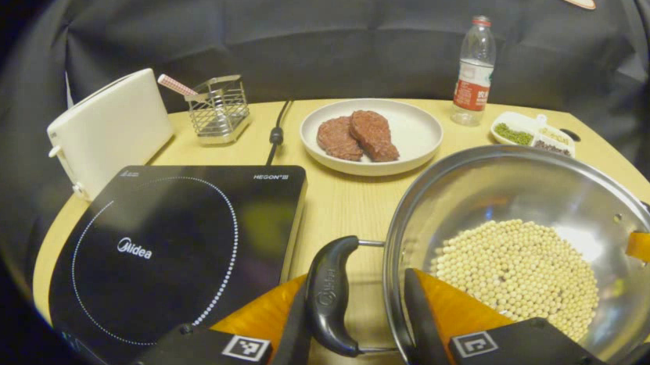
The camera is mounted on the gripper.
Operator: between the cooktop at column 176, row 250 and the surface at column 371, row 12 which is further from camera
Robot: the surface at column 371, row 12
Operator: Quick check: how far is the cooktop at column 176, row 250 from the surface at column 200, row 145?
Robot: 0.315 m
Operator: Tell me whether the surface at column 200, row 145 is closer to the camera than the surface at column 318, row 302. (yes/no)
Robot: no
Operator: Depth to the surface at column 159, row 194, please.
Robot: 0.210 m
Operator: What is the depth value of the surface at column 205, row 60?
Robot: 0.469 m
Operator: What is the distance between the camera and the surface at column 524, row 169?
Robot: 0.204 m
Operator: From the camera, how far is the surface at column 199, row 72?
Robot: 0.491 m
